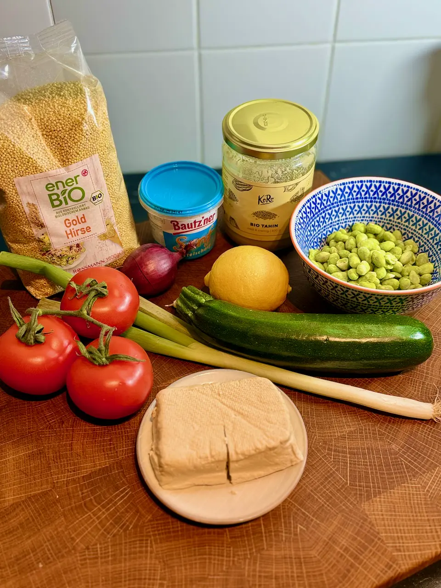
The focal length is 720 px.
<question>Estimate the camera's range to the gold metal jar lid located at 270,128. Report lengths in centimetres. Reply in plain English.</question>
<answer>The gold metal jar lid located at 270,128 is at a depth of 61.8cm.</answer>
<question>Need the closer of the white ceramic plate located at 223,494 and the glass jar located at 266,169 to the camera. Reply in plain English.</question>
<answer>For the white ceramic plate located at 223,494 versus the glass jar located at 266,169, closer to the camera is the white ceramic plate.</answer>
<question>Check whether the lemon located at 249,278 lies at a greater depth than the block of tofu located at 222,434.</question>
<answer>yes</answer>
